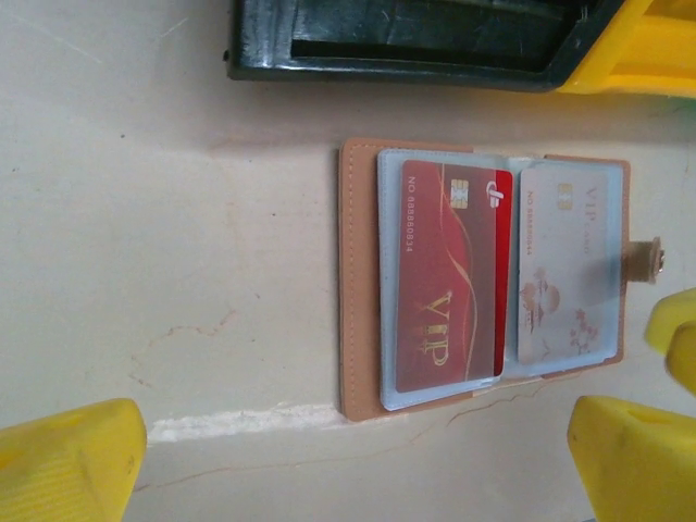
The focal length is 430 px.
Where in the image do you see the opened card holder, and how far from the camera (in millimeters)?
(359, 283), 155 millimeters

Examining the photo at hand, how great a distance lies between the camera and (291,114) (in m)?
0.15

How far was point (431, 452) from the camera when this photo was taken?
0.18m

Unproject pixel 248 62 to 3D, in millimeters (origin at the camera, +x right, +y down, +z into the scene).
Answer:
(-26, -51, 109)

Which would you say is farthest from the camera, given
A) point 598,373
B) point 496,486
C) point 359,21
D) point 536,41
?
point 598,373

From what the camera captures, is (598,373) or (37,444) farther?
(598,373)

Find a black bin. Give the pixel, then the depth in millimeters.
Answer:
[327, 67], 118 millimeters

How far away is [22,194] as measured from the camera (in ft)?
0.38

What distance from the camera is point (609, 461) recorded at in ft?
0.27

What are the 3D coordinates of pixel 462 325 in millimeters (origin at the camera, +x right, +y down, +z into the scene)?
(45, 26, 169)

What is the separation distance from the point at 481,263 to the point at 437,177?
0.04 meters

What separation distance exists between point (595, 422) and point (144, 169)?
134 mm

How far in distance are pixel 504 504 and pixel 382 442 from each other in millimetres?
79

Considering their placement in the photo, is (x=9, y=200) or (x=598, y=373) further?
(x=598, y=373)

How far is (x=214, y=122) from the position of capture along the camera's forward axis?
136 mm

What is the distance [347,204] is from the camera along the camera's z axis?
0.500ft

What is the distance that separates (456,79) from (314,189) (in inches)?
2.32

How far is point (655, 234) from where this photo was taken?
23.1 cm

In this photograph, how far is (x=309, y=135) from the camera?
0.15m
